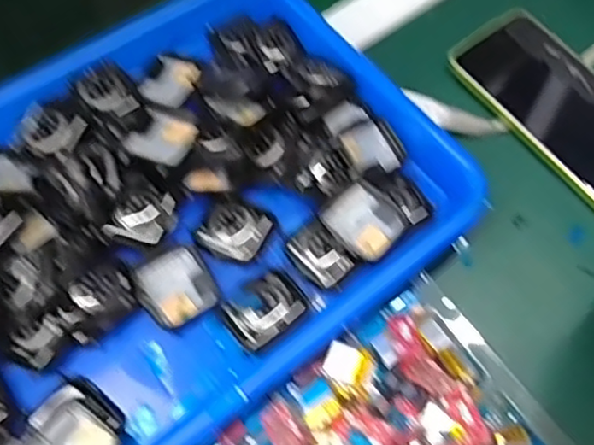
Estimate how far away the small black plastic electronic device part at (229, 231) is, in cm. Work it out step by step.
Edge pixels: (207, 214), (262, 247)
Actual span ~ 3.6 cm
Span in pixels = sqrt((262 - 207)**2 + (247 - 214)**2) = 64 px
Focal length ~ 640 px
Depth = focal length * actual span / span in pixels = 640 * 3.6 / 64 = 36.0 cm
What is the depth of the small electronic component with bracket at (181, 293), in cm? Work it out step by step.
Edge pixels: (142, 305), (206, 266)
Actual span ~ 4.0 cm
Span in pixels = sqrt((206 - 142)**2 + (305 - 266)**2) = 75 px
Depth = focal length * actual span / span in pixels = 640 * 4.0 / 75 = 34.1 cm
